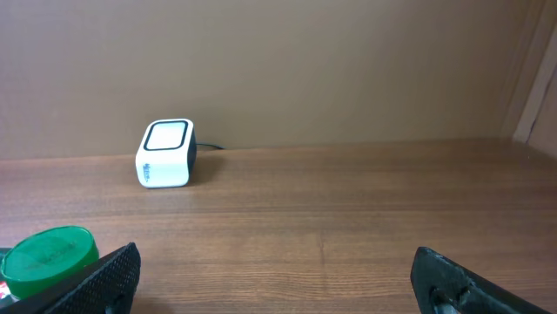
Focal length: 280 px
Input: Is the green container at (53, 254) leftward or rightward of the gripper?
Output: left
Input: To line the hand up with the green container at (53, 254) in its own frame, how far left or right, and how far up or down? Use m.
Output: left 0.197 m, then down 0.110 m
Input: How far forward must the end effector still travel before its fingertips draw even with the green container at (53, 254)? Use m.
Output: 0.115 m
